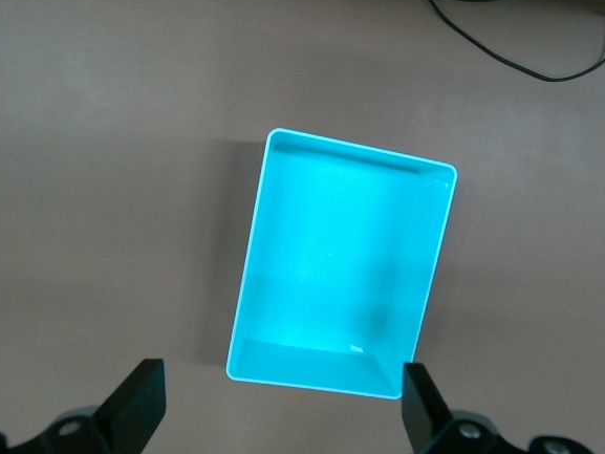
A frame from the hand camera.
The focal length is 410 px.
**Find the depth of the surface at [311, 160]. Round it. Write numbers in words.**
Twenty-three inches

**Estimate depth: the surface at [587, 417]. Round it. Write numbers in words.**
Twenty-seven inches

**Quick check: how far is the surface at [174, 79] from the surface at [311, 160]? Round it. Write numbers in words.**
Nine inches

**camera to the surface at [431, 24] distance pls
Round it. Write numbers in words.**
Twenty-two inches

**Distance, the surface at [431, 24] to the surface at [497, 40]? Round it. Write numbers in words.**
Four inches

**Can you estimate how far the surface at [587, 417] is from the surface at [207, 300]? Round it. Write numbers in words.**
Twenty-seven inches

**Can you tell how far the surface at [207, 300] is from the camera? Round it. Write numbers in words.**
Twenty-four inches

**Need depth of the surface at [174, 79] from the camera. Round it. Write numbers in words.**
Twenty-two inches

